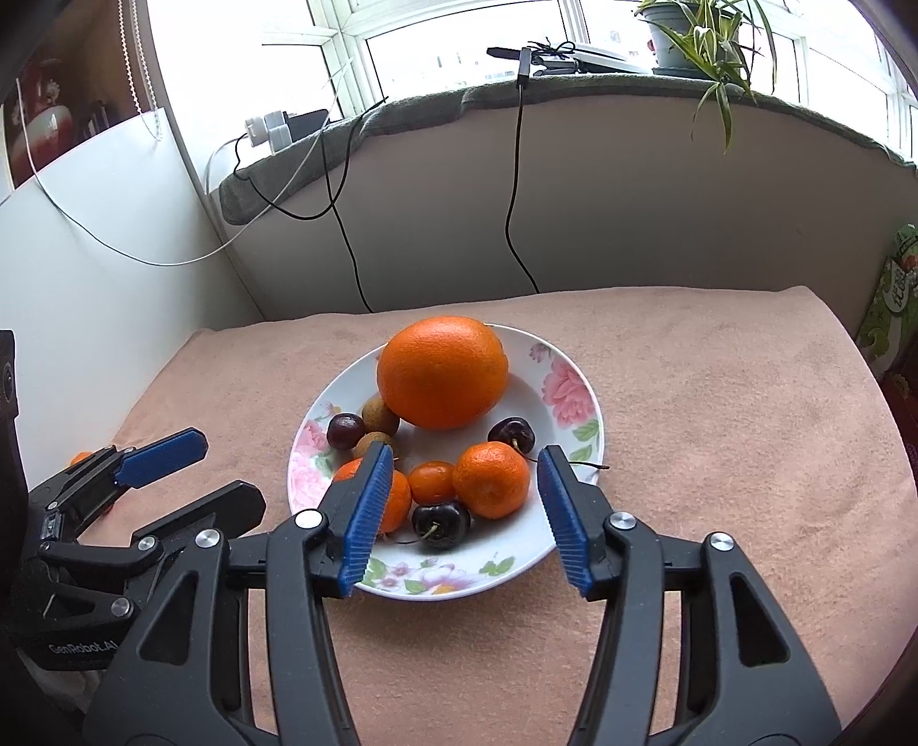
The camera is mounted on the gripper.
Which of the dark cherry at x=441, y=527 or the orange fruit at x=444, y=369 would a compact lightbox less easily hold for photographing?
(a) the dark cherry
(b) the orange fruit
Answer: b
Should the robot plan a wider path for the orange fruit at x=444, y=369 than for the dark cherry at x=441, y=527?
(a) no
(b) yes
Answer: b
If you index the photo as a matrix with rows counted from the top, does the dark cherry at x=441, y=527 sit in a later row than the orange fruit at x=444, y=369?
(a) no
(b) yes
Answer: b
